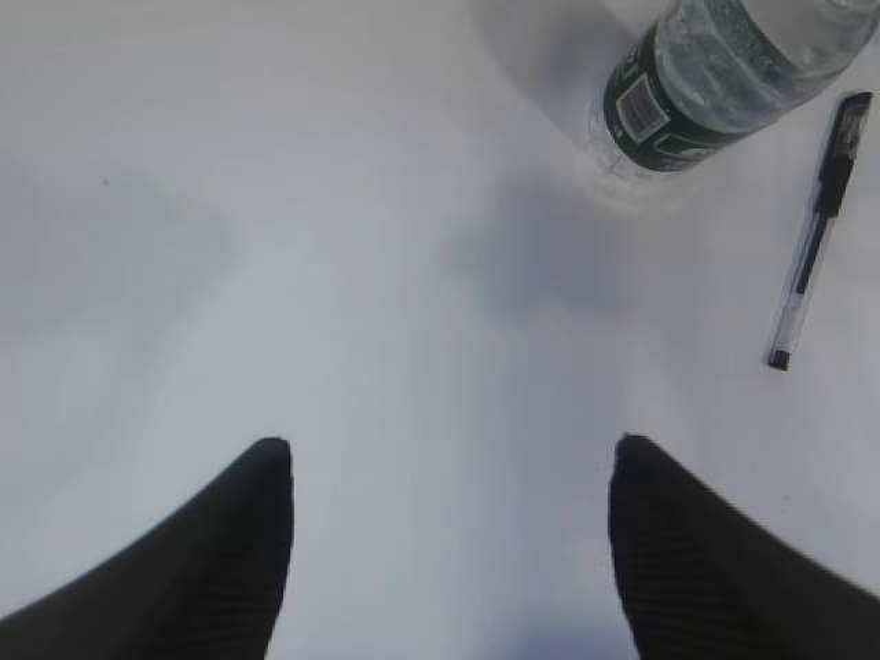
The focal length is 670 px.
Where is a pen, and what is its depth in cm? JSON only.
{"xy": [850, 120], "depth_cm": 34.6}
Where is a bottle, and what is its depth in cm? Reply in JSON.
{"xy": [719, 68], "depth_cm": 22.6}
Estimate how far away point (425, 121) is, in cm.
32.1
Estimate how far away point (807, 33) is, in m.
0.20
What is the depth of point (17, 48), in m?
0.30
